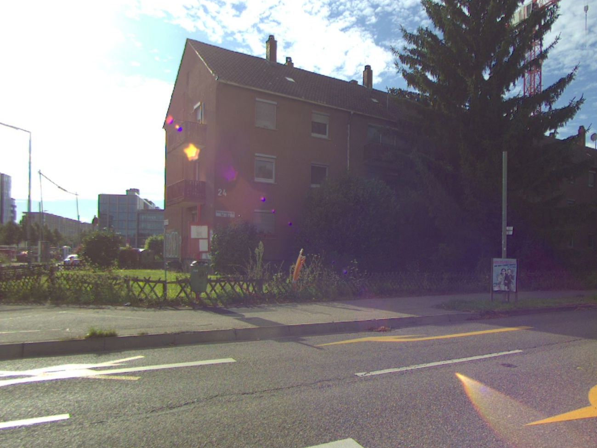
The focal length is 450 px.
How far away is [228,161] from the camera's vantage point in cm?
2285

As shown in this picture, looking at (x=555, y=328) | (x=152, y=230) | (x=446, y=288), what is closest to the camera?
(x=555, y=328)

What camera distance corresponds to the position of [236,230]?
62.4ft

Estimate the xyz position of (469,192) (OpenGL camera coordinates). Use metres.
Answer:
(7.23, 1.29, -18.97)

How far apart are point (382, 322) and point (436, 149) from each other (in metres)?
15.4

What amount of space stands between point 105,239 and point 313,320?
1720 cm

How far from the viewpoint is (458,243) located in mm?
21011

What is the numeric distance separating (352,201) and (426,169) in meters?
3.64

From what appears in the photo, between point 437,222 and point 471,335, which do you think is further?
point 437,222

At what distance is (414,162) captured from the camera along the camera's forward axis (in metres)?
19.4

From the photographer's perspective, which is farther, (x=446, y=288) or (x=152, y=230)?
(x=152, y=230)

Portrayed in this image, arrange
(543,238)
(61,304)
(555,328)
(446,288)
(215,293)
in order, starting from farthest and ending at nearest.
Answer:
(543,238) > (446,288) > (215,293) > (61,304) > (555,328)

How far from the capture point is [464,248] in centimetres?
2122

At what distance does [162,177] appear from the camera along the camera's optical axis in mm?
30219

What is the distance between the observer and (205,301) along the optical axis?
10939 mm

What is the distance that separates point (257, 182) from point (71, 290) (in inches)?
509

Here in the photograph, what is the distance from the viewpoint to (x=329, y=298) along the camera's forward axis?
39.6ft

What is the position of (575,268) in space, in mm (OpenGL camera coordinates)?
(11445, -1751, -18146)

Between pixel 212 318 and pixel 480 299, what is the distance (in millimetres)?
7023

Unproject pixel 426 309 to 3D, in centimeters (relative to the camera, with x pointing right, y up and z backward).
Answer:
(284, -182, -986)

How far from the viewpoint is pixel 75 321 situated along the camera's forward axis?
304 inches

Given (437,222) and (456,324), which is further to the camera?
(437,222)

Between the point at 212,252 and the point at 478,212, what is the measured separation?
11.2 meters
